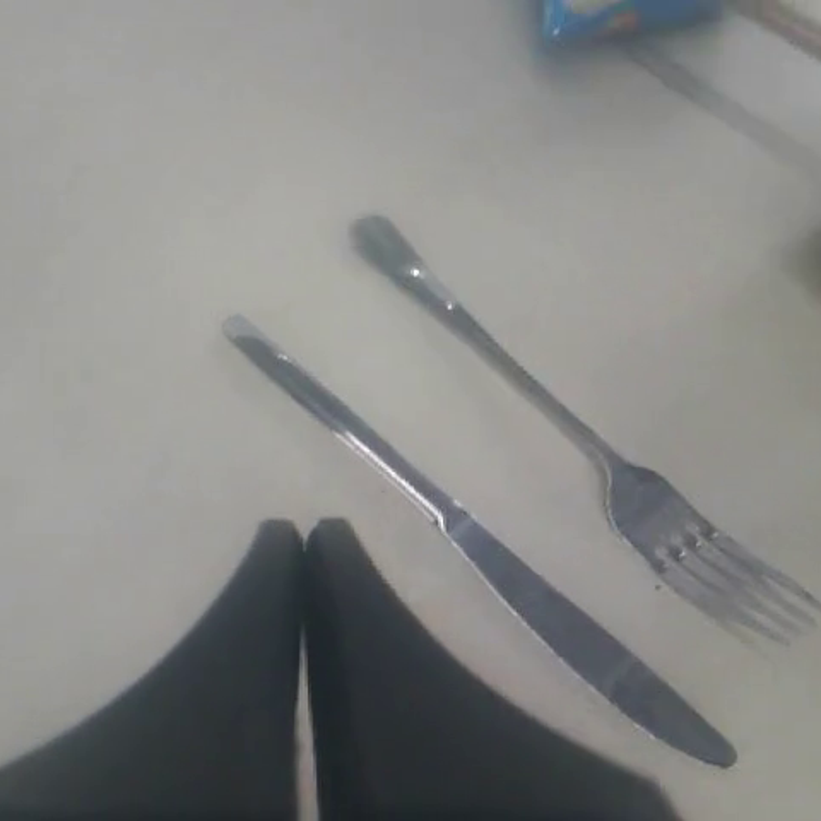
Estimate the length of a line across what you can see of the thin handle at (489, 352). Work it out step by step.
True size: about 13.2 cm
Edge pixels: (357, 220), (594, 457)
Apparent size = sqrt((594 - 357)^2 + (457 - 220)^2) = 335 px
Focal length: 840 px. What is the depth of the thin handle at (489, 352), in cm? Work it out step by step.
Depth = focal length * true size / apparent size = 840 * 13.2 / 335 = 33.1 cm
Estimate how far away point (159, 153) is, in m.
0.37
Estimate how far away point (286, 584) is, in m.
0.09
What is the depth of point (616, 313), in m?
0.32
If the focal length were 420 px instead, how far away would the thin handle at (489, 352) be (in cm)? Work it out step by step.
Depth = focal length * true size / apparent size = 420 * 13.2 / 335 = 16.5 cm
